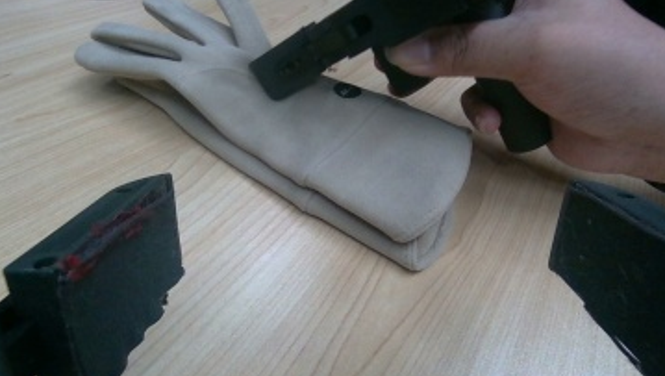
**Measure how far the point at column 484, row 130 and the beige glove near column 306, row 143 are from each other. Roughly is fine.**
approximately 92 millimeters

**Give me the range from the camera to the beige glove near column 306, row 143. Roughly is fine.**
approximately 195 millimeters

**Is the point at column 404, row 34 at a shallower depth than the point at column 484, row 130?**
yep

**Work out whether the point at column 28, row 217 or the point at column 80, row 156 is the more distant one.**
the point at column 80, row 156

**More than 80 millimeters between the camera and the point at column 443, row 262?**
yep

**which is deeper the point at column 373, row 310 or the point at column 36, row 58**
the point at column 36, row 58

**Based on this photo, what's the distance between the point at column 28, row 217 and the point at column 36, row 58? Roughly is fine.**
approximately 168 millimeters

